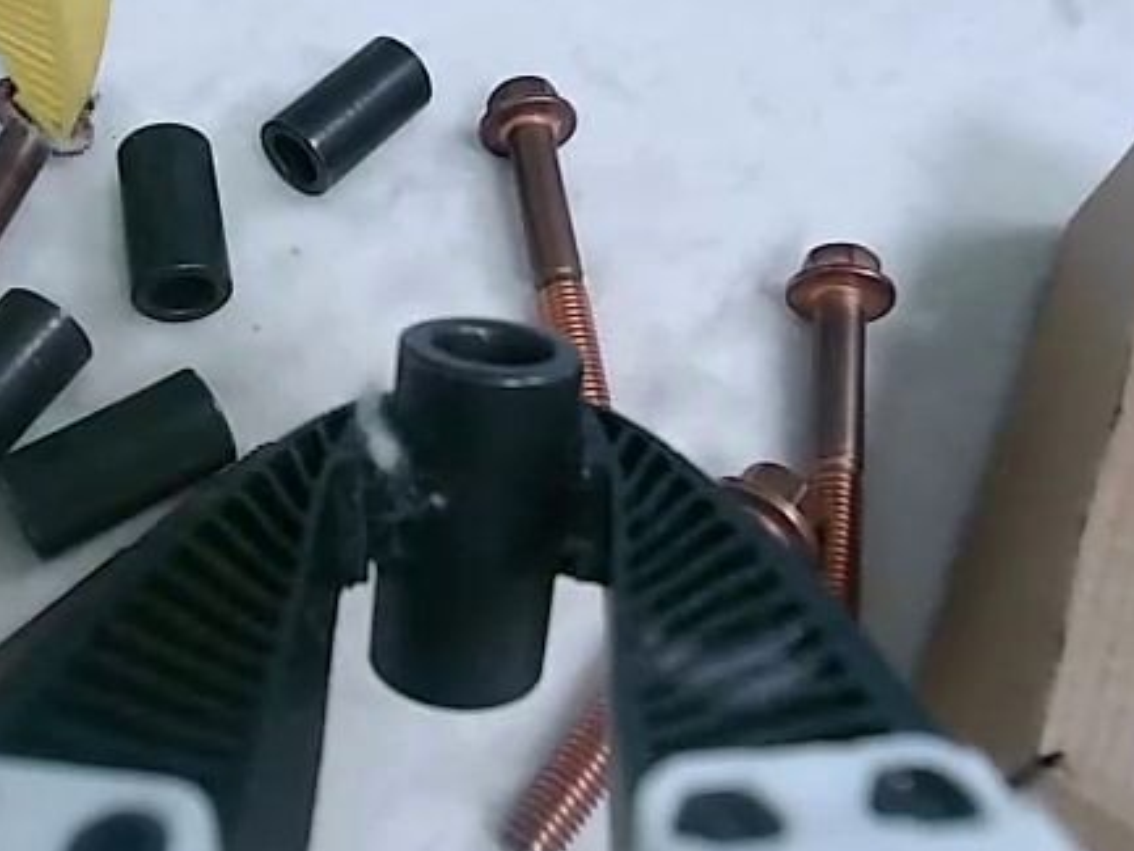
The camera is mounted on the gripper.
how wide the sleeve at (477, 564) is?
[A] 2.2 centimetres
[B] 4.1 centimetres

[A] 2.2 centimetres

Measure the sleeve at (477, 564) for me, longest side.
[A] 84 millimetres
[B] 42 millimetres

[B] 42 millimetres

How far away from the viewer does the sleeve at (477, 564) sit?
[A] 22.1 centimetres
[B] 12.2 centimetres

[B] 12.2 centimetres

